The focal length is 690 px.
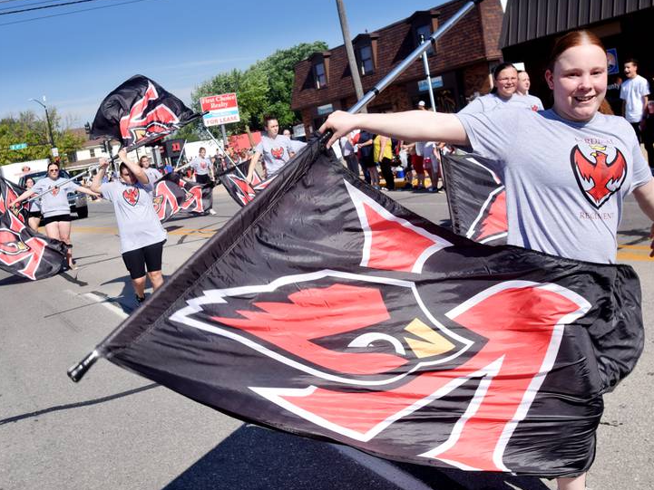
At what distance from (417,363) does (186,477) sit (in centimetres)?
193

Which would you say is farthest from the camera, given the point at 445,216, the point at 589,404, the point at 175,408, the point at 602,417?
the point at 445,216

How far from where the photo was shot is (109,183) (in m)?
7.85

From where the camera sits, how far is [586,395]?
2629 millimetres

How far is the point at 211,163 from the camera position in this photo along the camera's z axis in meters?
36.0

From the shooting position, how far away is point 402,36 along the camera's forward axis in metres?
33.9

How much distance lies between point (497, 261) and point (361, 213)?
0.58 m

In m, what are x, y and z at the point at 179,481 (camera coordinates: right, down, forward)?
(-0.86, 1.37, 4.01)

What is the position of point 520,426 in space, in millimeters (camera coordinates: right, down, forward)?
(763, 716, 2724)

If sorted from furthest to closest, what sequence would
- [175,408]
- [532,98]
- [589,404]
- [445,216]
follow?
[445,216], [532,98], [175,408], [589,404]

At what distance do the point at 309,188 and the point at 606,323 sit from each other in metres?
1.27

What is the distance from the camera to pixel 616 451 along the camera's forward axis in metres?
3.54

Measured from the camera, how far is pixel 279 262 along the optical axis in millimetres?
2768

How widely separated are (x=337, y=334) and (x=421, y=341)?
0.34 meters

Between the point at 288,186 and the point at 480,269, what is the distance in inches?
32.9

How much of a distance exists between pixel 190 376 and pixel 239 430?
6.96 feet

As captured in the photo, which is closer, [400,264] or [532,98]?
[400,264]

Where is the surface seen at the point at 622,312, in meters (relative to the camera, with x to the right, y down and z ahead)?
(1.15, 0.27, 2.69)

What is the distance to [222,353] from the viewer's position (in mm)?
2702

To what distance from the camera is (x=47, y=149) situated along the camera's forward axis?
7002cm

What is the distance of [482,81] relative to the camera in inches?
1188

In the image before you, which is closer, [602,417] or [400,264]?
[400,264]
